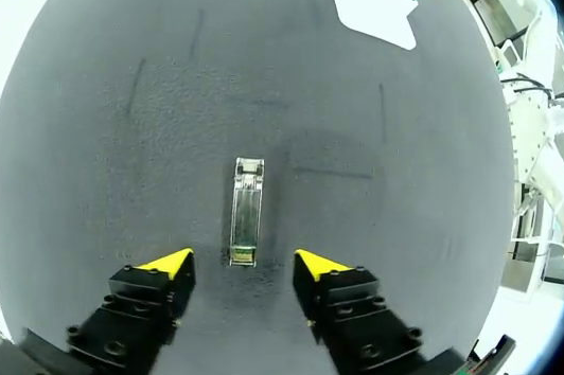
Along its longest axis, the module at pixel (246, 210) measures 0.059 m.
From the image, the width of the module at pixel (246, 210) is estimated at 0.015 m.
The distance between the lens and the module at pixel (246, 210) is 0.118 m.
